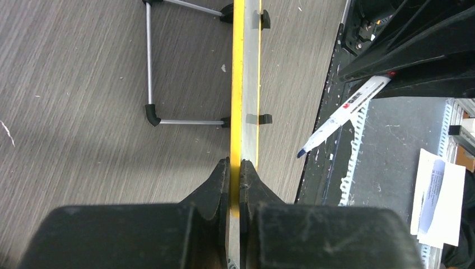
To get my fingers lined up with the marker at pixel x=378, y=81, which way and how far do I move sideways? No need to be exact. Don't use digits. Ninety-eight millimetres to the right
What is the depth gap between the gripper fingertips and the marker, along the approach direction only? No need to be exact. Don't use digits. Fifty millimetres
